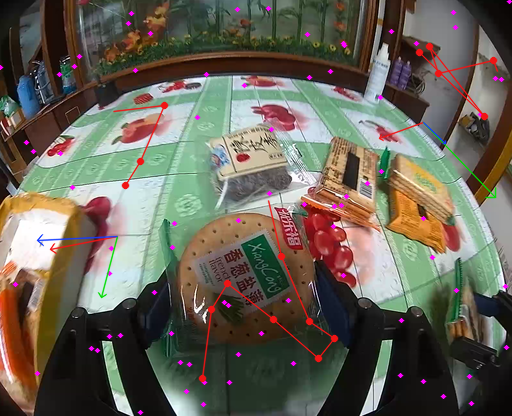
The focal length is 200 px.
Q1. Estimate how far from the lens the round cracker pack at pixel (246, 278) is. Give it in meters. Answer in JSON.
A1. {"answer_m": 0.091}

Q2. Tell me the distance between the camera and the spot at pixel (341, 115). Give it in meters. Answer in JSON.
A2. {"answer_m": 0.301}

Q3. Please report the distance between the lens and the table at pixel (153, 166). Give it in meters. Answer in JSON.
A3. {"answer_m": 0.187}

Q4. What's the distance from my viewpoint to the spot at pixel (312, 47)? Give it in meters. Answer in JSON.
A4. {"answer_m": 0.851}

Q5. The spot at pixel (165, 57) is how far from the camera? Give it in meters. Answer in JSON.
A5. {"answer_m": 0.774}

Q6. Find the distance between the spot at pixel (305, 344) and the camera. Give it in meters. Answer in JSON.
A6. {"answer_m": 0.097}

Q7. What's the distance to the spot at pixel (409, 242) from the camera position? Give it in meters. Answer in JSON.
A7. {"answer_m": 0.147}

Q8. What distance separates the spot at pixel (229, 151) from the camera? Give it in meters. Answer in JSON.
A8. {"answer_m": 0.145}

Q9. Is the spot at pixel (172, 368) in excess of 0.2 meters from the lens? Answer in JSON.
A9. {"answer": false}

